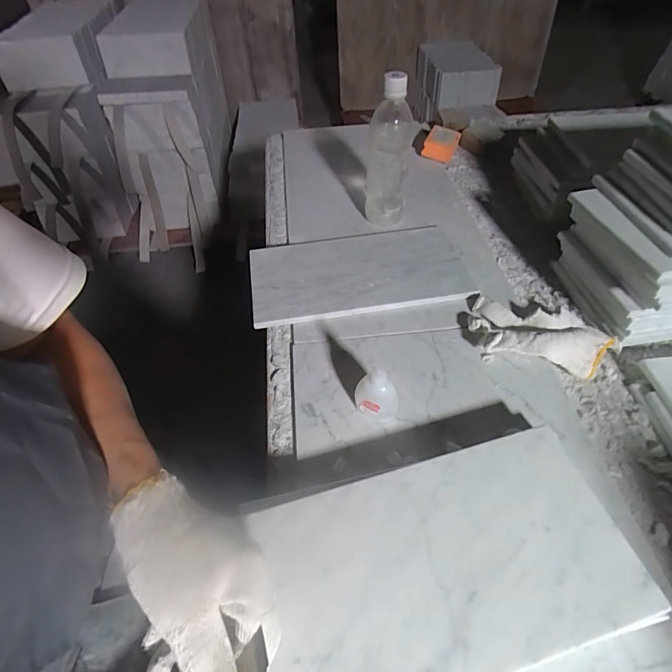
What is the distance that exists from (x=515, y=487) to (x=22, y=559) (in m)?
0.342

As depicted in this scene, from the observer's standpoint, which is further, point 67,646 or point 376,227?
point 376,227

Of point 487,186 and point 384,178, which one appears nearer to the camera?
point 384,178

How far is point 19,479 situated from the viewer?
0.599 feet

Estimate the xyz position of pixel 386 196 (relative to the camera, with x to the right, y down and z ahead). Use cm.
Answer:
(8.5, -23.6, 66.0)

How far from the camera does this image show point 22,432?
195 mm

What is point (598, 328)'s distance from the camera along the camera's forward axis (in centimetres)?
49.0

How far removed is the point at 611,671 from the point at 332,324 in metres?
0.402

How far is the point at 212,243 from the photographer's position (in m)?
1.657

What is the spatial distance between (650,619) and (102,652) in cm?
38.7

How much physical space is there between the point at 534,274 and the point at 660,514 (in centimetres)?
33.4

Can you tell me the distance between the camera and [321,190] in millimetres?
733

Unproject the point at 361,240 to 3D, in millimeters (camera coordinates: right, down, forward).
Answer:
(39, -150, 613)

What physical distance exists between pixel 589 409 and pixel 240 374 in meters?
1.353

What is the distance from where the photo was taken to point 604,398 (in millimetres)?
451

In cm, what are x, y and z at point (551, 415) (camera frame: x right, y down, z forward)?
(23.5, 8.7, 42.9)

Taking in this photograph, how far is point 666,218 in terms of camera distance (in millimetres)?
424

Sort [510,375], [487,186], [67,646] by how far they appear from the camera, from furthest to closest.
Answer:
[487,186]
[510,375]
[67,646]

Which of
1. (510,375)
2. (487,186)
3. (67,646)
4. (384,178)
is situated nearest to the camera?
(67,646)

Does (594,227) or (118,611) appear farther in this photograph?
(594,227)

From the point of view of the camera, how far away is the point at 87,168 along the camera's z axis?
155.5 cm

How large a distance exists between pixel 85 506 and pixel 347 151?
0.791m

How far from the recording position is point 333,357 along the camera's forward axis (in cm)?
48.3
